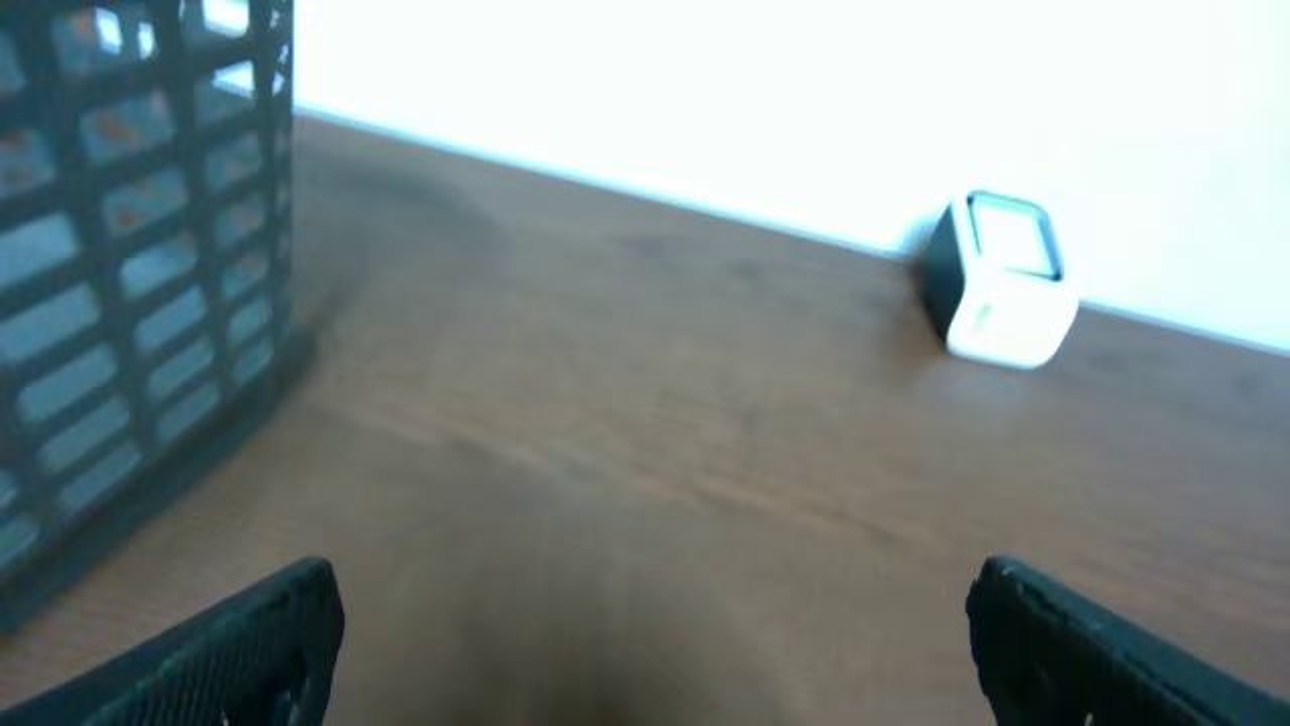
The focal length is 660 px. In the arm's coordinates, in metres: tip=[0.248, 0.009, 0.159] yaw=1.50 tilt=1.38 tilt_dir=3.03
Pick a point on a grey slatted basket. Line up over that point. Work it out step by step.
Grey slatted basket: pixel (146, 81)
Spot straight below the gripper: below the image
Gap right in the image: about -0.143 m
Gap up in the image: about 0.133 m
Image right, in the arm's axes = (cos(yaw), sin(yaw)) = (cos(1.50), sin(1.50)) = (0.071, 0.997)
Image up, in the arm's axes = (-sin(yaw), cos(yaw)) = (-0.997, 0.071)
Move = gap right * image right + gap up * image up = -0.143 * (0.071, 0.997) + 0.133 * (-0.997, 0.071) = (-0.143, -0.133) m
New position = tip + move = (0.248, 0.009) + (-0.143, -0.133) = (0.105, -0.124) m
Length of the move = sqrt((-0.143)^2 + (-0.133)^2) = 0.195 m
Lined up before the move (within 0.02 m)? 0.195 >= 0.02, so no
